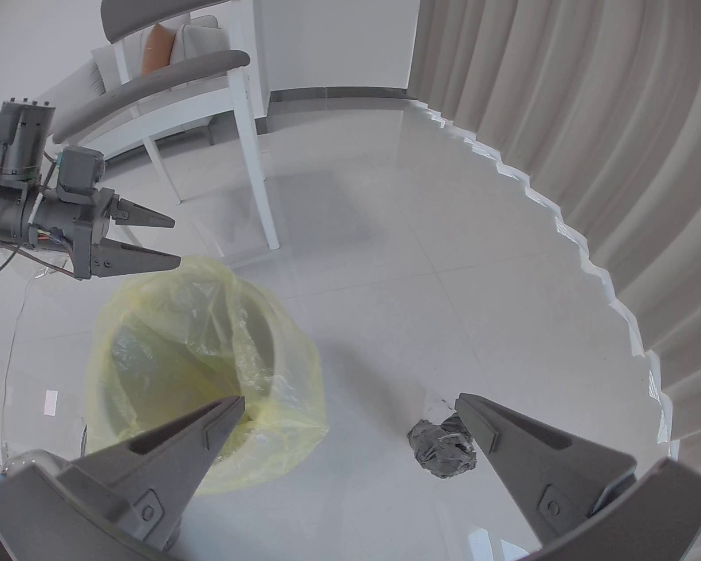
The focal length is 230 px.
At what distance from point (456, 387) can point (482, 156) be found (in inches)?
47.84

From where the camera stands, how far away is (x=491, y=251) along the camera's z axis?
63.1cm

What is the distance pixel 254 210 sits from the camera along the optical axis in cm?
69.1

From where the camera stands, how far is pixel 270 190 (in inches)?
29.84

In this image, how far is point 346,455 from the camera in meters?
0.334

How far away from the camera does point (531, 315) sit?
0.508 metres

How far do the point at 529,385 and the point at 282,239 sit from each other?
71.0cm

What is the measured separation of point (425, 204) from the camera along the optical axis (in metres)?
0.741

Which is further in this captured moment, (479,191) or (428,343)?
(479,191)

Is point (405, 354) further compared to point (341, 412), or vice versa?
point (405, 354)

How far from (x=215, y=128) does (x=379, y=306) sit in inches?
60.57

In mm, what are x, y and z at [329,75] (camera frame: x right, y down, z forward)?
(-153, -1594, 1427)

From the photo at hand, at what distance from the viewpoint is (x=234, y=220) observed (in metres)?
0.660

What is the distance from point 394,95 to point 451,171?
134.6 centimetres

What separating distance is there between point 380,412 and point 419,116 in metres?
1.782

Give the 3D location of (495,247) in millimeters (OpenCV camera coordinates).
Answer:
(451, -104, 643)

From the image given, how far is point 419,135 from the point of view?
3.740 feet

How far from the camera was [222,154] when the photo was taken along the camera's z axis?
943 millimetres

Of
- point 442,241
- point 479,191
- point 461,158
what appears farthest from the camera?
point 461,158

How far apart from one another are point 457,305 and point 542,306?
27.9 centimetres

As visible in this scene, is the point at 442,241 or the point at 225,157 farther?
the point at 225,157

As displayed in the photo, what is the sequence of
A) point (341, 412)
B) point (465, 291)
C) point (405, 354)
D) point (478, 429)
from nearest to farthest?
1. point (478, 429)
2. point (341, 412)
3. point (405, 354)
4. point (465, 291)

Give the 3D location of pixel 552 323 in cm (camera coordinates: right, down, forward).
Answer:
(54.7, 11.2, 49.5)
